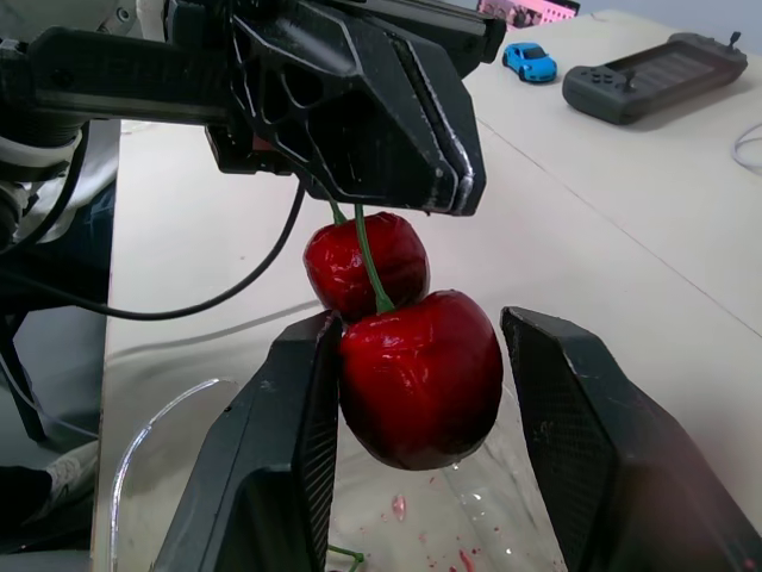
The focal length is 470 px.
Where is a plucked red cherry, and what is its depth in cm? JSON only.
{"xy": [422, 370], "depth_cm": 7.6}
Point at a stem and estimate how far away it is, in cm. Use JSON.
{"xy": [385, 304], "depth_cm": 9.1}
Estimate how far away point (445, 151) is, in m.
0.062
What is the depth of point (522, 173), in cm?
42.1
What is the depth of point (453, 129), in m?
0.062
